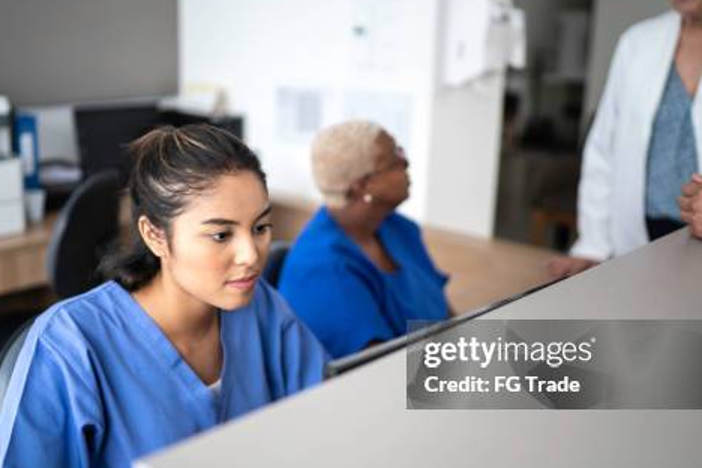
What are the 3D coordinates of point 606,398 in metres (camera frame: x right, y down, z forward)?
(0.21, 0.13, 0.65)

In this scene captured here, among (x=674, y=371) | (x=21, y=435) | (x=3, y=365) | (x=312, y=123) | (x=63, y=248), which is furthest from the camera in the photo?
(x=312, y=123)

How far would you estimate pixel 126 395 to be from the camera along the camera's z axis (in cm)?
111

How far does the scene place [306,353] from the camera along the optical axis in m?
1.38

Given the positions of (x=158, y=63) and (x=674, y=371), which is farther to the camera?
(x=158, y=63)

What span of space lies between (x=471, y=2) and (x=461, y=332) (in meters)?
2.13

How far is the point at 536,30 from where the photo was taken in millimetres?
5202

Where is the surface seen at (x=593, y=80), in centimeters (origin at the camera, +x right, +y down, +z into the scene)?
(139, -88, 470)

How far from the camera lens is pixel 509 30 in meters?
2.75

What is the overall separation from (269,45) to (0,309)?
1.45 m

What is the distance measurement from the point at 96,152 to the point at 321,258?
5.57 feet

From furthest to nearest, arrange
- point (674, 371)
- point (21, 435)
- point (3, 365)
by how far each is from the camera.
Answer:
point (3, 365)
point (21, 435)
point (674, 371)

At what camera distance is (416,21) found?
2.73m

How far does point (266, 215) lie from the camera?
121 cm

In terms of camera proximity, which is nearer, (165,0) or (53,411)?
(53,411)

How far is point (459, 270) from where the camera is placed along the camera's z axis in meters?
2.70

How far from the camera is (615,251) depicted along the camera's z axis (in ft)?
6.81

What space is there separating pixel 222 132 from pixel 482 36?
1.59 m

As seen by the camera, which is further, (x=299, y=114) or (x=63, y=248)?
(x=299, y=114)

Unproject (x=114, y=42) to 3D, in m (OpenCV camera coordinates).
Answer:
(-0.99, -0.80, 3.35)

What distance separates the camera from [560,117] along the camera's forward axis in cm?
562

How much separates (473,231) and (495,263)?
0.39 metres

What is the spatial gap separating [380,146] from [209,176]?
0.75 meters
